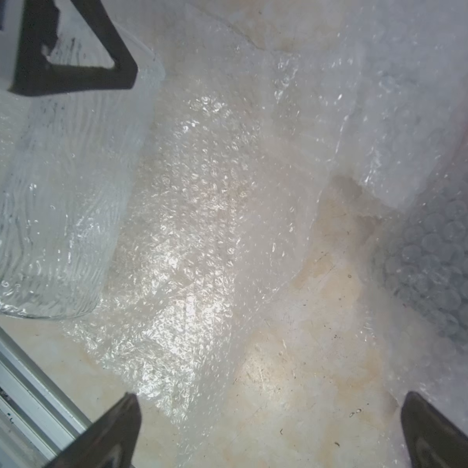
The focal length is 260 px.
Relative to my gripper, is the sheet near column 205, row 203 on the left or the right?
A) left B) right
A
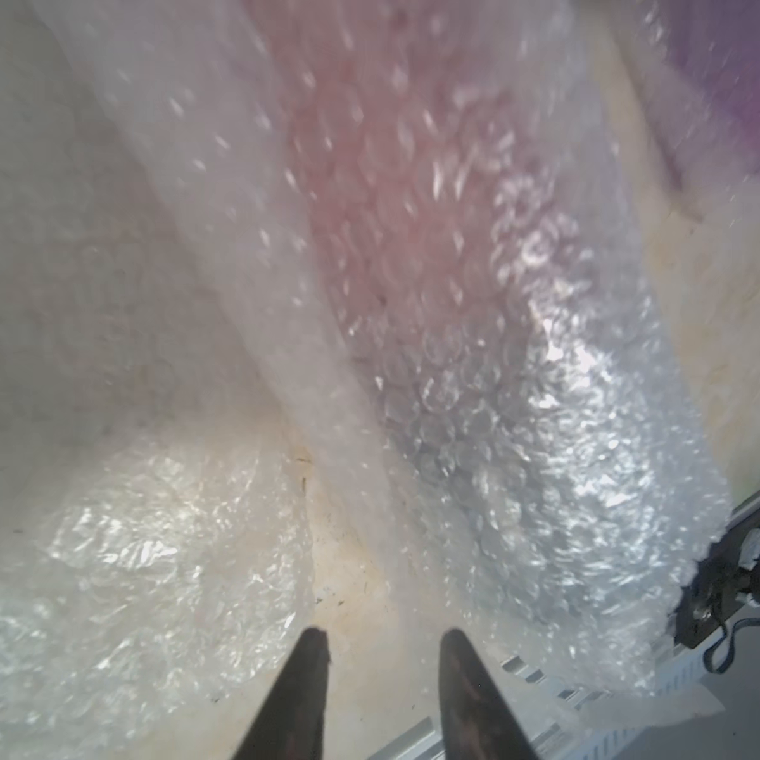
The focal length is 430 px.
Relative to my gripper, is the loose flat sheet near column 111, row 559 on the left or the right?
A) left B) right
A
